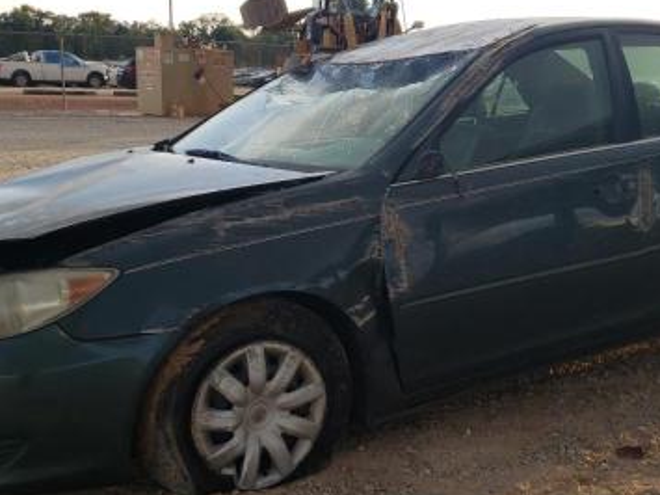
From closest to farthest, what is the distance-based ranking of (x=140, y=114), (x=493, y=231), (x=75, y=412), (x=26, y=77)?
(x=75, y=412)
(x=493, y=231)
(x=140, y=114)
(x=26, y=77)

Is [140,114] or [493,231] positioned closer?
[493,231]

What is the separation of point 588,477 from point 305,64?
7.90ft

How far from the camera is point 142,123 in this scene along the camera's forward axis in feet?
75.4

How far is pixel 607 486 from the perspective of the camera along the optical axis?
10.8 ft

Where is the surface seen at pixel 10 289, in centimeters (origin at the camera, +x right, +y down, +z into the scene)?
(-96, 13, 300)

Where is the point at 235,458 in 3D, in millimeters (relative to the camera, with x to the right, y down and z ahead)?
(-307, 684, 3156)

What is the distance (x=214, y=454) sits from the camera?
312 cm

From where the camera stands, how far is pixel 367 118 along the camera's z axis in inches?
150

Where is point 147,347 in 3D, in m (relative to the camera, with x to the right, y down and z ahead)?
(-0.54, 0.30, 2.95)

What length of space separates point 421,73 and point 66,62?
36.3 m

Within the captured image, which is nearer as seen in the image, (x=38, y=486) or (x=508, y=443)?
(x=38, y=486)

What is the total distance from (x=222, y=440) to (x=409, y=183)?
3.59ft

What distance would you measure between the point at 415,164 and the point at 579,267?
802mm

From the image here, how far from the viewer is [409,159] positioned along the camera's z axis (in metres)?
3.48

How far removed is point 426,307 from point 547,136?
92 cm

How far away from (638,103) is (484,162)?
2.91ft

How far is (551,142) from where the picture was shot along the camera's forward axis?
150 inches

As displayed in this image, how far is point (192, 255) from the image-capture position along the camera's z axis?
10.1ft

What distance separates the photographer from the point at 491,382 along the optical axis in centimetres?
371

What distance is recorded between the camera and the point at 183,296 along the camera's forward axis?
3.00 metres

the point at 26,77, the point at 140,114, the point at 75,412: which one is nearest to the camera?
the point at 75,412

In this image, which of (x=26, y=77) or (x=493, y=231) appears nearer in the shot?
(x=493, y=231)
